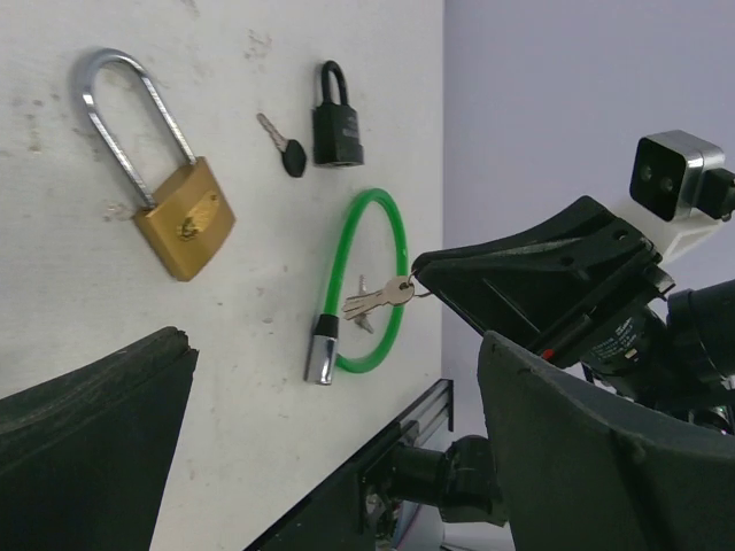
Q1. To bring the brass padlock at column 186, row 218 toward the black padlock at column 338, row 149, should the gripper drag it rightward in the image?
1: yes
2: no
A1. 1: yes

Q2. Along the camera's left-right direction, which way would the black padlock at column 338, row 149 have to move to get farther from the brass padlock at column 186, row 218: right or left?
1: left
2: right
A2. 2: right

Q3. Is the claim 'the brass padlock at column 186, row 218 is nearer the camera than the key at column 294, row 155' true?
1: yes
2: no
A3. 1: yes

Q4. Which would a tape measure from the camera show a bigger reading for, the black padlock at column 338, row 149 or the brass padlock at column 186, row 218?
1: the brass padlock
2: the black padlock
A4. 2: the black padlock

